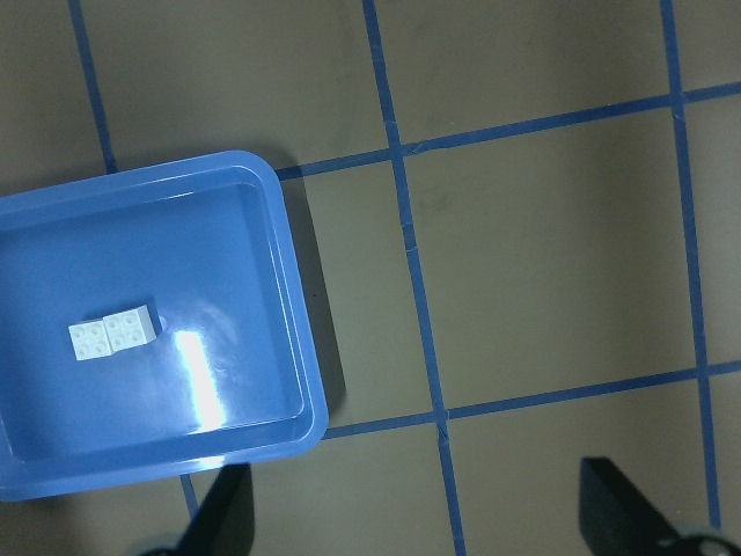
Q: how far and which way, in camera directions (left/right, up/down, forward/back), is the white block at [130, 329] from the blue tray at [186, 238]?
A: Left: 4.7 centimeters, down: 8.0 centimeters, back: 0.6 centimeters.
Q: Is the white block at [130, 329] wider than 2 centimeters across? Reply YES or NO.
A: YES.
